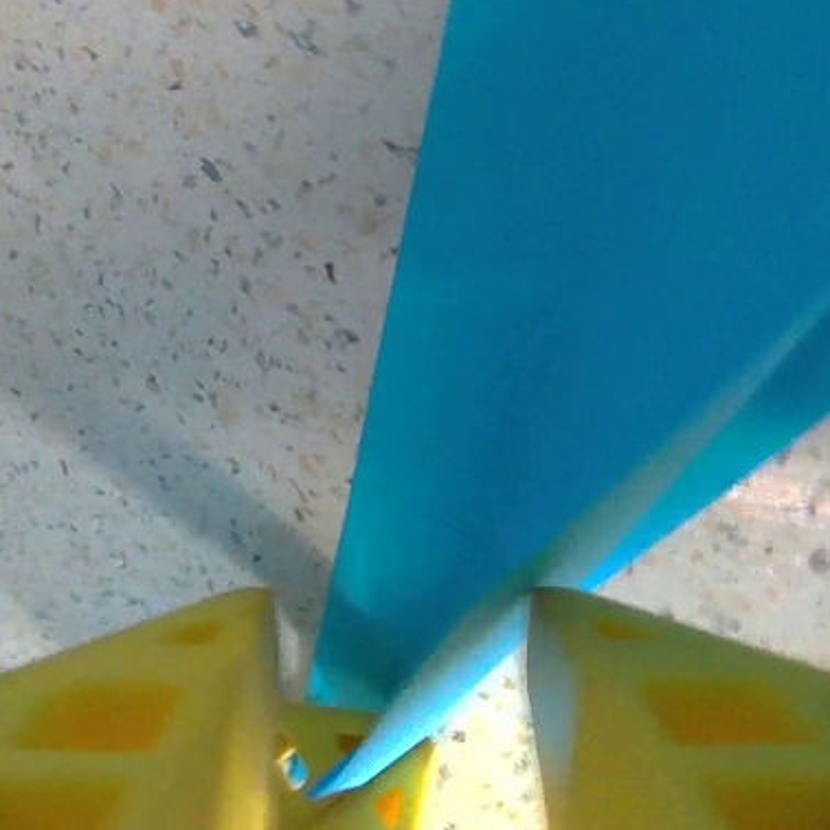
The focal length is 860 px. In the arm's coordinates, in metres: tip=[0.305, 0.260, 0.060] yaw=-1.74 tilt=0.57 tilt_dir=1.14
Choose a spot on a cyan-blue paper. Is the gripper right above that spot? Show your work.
Cyan-blue paper: at (754, 121)
Where the gripper would land: (558, 461)
Gap right in the picture ≈ 0.023 m
Gap up in the picture ≈ 0.052 m
Picture right, in the arm's axes = (cos(yaw), sin(yaw)) = (cos(-1.74), sin(-1.74)) = (-0.168, -0.986)
Picture up, in the arm's axes = (-sin(yaw), cos(yaw)) = (0.986, -0.168)
Move = gap right × picture right + gap up × picture up = 0.023 × (-0.168, -0.986) + 0.052 × (0.986, -0.168) = (0.047, -0.031) m
Target = tip + move = (0.305, 0.260) + (0.047, -0.031) = (0.352, 0.229) m
Length of the move = √(0.047² + (-0.031)²) = 0.056 m
Lined up (within 0.02 m)? 0.056 ≥ 0.02, so no
